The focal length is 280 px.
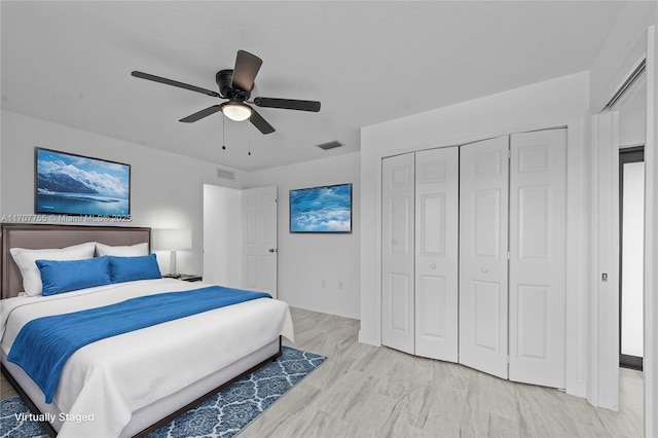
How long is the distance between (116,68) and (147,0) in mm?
904

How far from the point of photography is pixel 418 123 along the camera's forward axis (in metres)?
3.02

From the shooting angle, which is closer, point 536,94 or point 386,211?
point 536,94

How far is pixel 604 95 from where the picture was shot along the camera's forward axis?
6.36 feet

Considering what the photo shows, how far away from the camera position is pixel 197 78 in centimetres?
233

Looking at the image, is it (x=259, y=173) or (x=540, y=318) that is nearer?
(x=540, y=318)

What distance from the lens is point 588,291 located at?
2.18 m

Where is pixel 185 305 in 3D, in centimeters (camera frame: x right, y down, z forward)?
(-119, 72, 237)

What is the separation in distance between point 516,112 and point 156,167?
14.9 ft

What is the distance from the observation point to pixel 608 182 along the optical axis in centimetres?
208

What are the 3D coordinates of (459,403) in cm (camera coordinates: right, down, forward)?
(98, 139, 214)

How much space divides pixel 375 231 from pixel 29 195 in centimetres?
380

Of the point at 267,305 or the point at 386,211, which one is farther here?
the point at 386,211

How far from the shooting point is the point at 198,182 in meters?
4.78

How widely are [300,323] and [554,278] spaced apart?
9.79 feet

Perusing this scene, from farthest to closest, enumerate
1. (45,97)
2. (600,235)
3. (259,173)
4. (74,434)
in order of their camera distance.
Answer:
1. (259,173)
2. (45,97)
3. (600,235)
4. (74,434)

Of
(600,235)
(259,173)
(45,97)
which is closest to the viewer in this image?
(600,235)

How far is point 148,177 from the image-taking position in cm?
412

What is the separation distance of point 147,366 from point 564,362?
9.92 feet

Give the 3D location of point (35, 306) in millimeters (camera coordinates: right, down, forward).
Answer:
(-2368, 709, 2297)

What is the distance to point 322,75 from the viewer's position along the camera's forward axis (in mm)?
2314

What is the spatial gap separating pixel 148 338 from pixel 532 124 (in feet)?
10.8

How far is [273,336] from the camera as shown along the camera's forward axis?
2.66 meters
